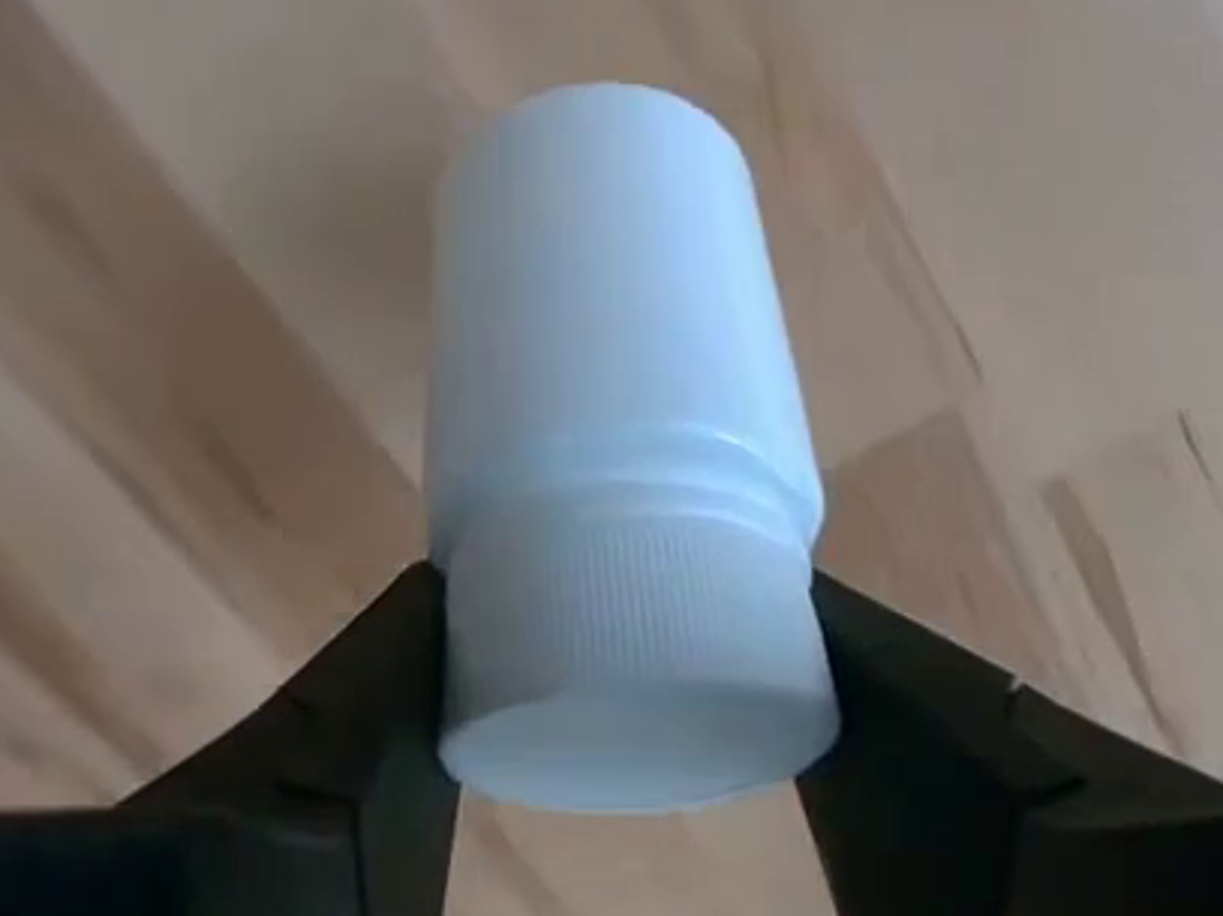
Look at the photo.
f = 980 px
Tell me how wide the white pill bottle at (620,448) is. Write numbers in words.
thirty-eight millimetres
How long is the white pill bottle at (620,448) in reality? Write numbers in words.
seventy-seven millimetres
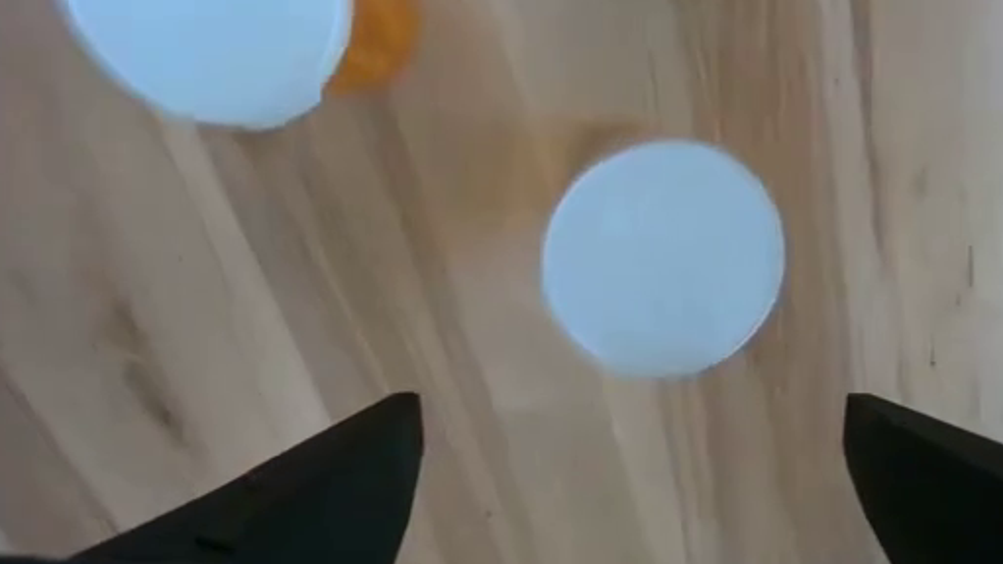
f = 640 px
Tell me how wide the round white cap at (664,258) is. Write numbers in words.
forty-four millimetres
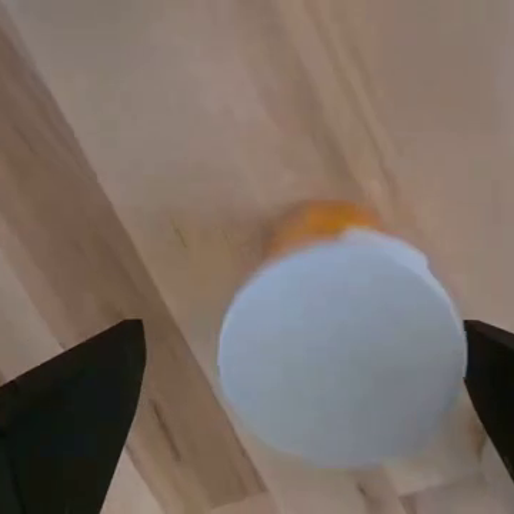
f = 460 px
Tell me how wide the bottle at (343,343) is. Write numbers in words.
forty-three millimetres
